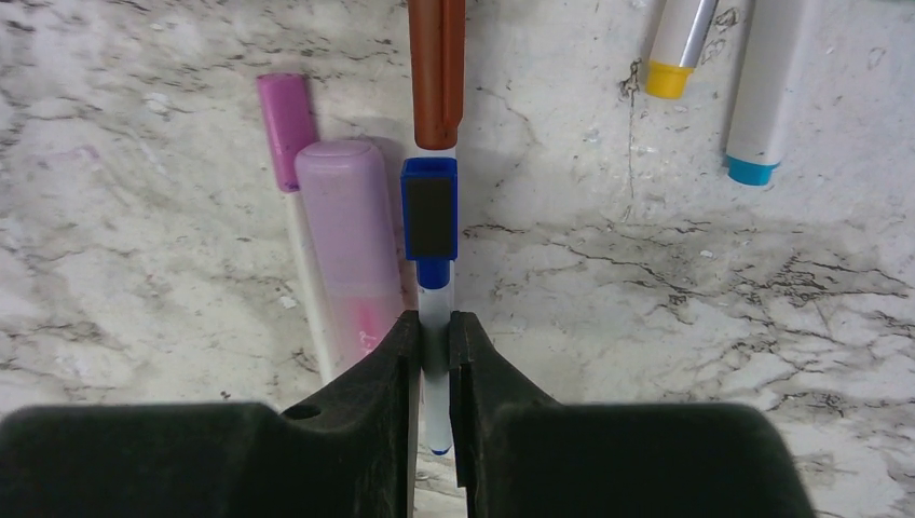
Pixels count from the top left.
**After turning this image a quarter turn clockwise, is the brown-capped marker near [437, 65] above or below the lilac-capped white marker near [286, 120]?**
below

**In top-left-origin pixel coordinates, would checking whether the y of the lilac-capped white marker near [286, 120] is below the y of the pale pink highlighter near [344, 216] numerically return true?**
yes

**To switch this shot from landscape to portrait, suppose you rotate it a quarter turn to the left, counterclockwise. Would the blue cap near [429, 210] then sit above or below the lilac-capped white marker near [286, 120]?**
above

